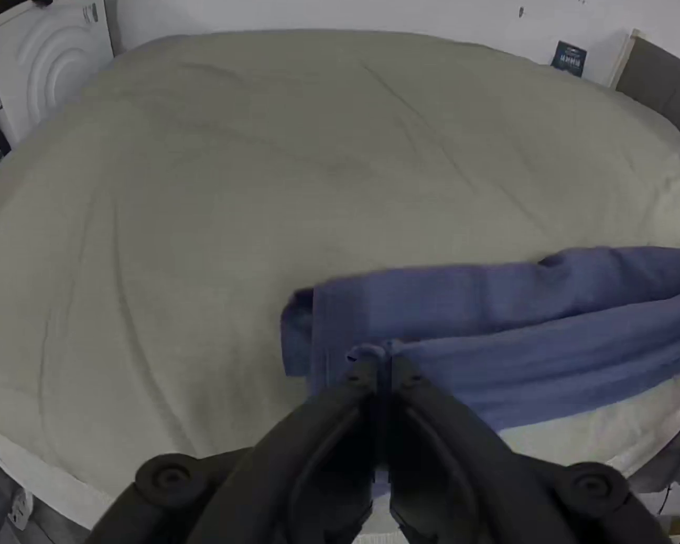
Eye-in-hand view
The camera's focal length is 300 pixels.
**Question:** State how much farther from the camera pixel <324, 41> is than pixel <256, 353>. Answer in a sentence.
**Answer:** Relative to the camera, pixel <324, 41> is deeper than pixel <256, 353> by 426 mm.

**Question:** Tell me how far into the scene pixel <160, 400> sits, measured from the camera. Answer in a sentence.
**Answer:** Along the camera's viewing axis, pixel <160, 400> is 159 mm out.

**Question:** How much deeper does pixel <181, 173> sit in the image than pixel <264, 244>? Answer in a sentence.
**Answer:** Behind pixel <264, 244>, at a greater camera distance, sits pixel <181, 173>, by 47 mm.

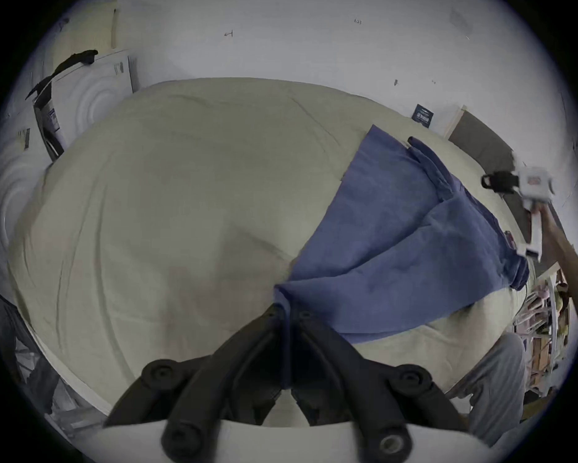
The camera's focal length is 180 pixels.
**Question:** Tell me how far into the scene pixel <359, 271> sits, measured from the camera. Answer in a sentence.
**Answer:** Along the camera's viewing axis, pixel <359, 271> is 142 mm out.

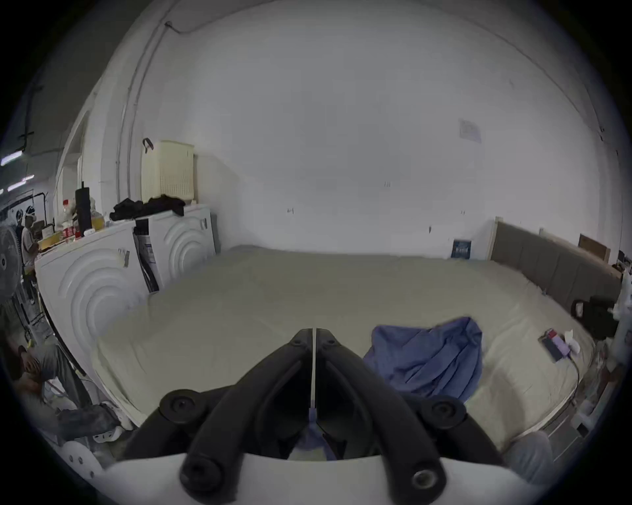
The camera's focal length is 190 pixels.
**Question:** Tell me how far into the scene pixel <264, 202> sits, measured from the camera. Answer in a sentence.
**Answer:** Along the camera's viewing axis, pixel <264, 202> is 1253 mm out.

